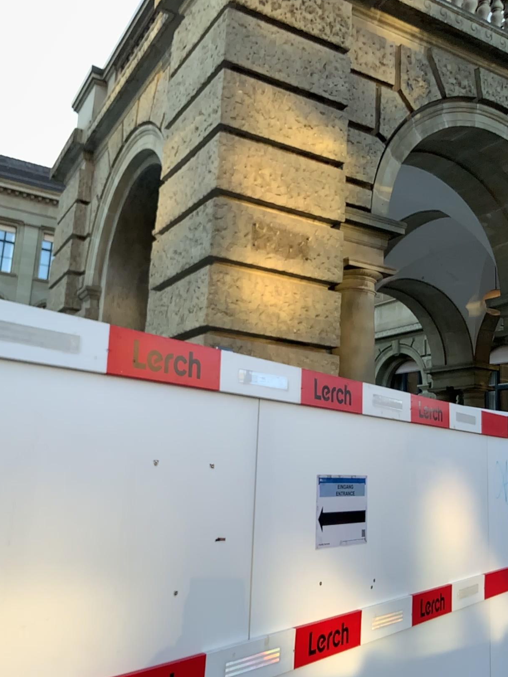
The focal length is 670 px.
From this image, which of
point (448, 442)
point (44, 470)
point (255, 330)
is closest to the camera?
point (44, 470)

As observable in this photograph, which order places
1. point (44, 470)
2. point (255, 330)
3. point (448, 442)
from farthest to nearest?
point (255, 330) > point (448, 442) > point (44, 470)

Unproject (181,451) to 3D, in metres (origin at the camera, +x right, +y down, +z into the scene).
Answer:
(-0.24, 0.37, 2.19)

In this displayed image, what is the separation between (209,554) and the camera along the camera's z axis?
226 cm

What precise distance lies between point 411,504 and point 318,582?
0.88 meters

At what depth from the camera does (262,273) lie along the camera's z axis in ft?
16.0

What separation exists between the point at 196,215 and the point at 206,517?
123 inches

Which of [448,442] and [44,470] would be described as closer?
[44,470]

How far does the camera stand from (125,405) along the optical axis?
2.01 metres

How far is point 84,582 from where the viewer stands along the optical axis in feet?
6.08

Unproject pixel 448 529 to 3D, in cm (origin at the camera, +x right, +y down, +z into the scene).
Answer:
(108, 106, 374)

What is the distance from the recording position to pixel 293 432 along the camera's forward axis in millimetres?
2670

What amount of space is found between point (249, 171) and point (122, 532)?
3517 millimetres

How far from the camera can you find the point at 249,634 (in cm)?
238

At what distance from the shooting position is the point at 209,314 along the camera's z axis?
4685 mm

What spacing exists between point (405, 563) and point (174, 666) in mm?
1601

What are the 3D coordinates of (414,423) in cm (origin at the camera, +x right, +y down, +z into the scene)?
(84, 44, 351)

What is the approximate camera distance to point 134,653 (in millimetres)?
1975

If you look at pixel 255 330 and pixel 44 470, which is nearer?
pixel 44 470

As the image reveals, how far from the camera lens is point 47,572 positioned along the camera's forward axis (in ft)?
5.79

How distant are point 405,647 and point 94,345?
2320 mm

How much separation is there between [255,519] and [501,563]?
2.58m
